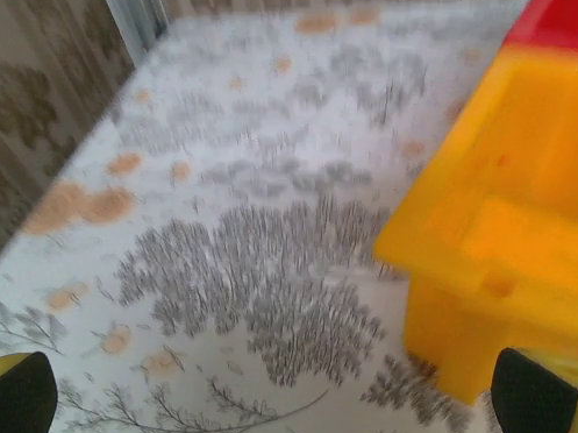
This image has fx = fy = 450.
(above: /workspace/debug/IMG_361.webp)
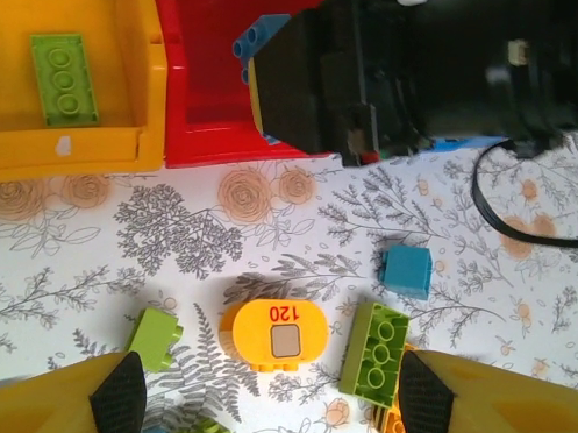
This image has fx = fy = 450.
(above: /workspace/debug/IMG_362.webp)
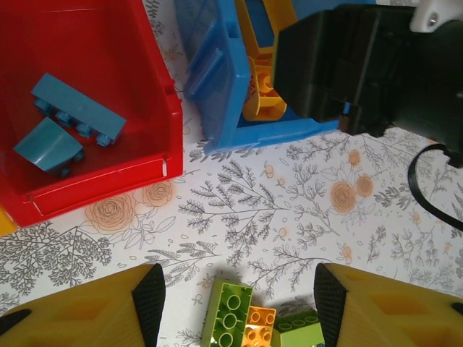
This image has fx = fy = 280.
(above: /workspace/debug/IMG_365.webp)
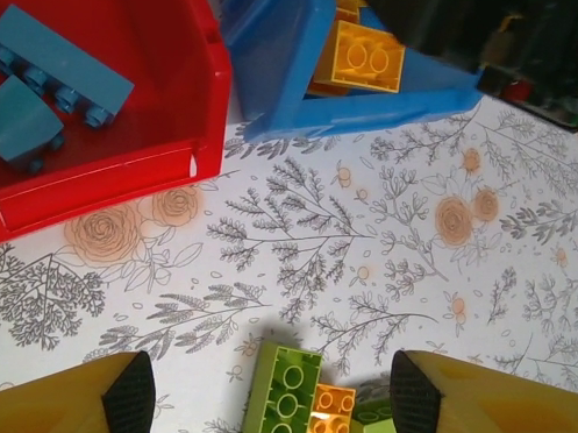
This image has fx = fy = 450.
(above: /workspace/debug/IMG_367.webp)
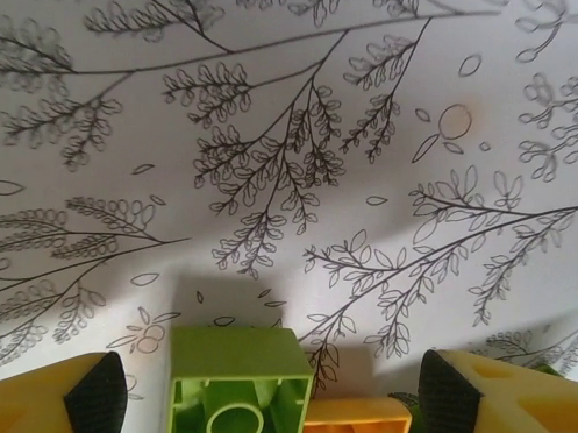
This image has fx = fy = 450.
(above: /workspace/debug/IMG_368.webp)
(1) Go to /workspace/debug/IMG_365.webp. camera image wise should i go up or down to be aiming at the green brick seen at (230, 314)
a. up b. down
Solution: b
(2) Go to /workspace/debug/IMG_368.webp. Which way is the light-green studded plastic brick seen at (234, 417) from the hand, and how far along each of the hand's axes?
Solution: 0.009 meters left, then 0.019 meters down, then 0.005 meters forward
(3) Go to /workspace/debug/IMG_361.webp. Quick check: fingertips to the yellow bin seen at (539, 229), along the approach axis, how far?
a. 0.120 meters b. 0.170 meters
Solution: a
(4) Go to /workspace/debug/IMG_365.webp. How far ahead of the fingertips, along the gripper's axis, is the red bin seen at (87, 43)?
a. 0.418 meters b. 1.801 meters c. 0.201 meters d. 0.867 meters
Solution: c
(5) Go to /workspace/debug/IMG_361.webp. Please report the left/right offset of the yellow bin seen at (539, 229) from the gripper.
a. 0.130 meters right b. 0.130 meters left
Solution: a
